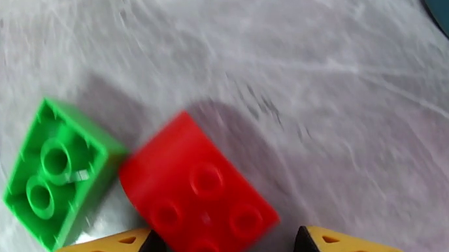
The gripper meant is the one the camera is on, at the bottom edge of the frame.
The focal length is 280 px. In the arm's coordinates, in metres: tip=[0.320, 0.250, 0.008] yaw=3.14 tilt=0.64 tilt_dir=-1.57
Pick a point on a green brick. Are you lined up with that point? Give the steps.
Green brick: at (68, 160)
Going straight down, the gripper lands at: (231, 239)
Offset right in the picture ≈ -0.052 m
Offset up in the picture ≈ 0.028 m
Picture right, in the arm's axes = (cos(yaw), sin(yaw)) = (cos(3.14), sin(3.14)) = (-1.000, 0.002)
Picture up, in the arm's axes = (-sin(yaw), cos(yaw)) = (-0.002, -1.000)
Move = offset right × picture right + offset up × picture up = -0.052 × (-1.000, 0.002) + 0.028 × (-0.002, -1.000) = (0.052, -0.028) m
New position = tip + move = (0.320, 0.250) + (0.052, -0.028) = (0.372, 0.222) m
Distance to move = √(0.052² + (-0.028)²) = 0.059 m
Lined up (within 0.02 m)? 0.059 ≥ 0.02, so no
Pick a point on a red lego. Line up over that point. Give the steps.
Red lego: at (190, 194)
Going straight down, the gripper lands at: (231, 239)
Offset right in the picture ≈ -0.012 m
Offset up in the picture ≈ 0.020 m
Picture right, in the arm's axes = (cos(yaw), sin(yaw)) = (cos(3.14), sin(3.14)) = (-1.000, 0.002)
Picture up, in the arm's axes = (-sin(yaw), cos(yaw)) = (-0.002, -1.000)
Move = offset right × picture right + offset up × picture up = -0.012 × (-1.000, 0.002) + 0.020 × (-0.002, -1.000) = (0.012, -0.020) m
New position = tip + move = (0.320, 0.250) + (0.012, -0.020) = (0.332, 0.230) m
Distance to move = √(0.012² + (-0.020)²) = 0.023 m
Lined up before the move (within 0.02 m)? 0.023 ≥ 0.02, so no
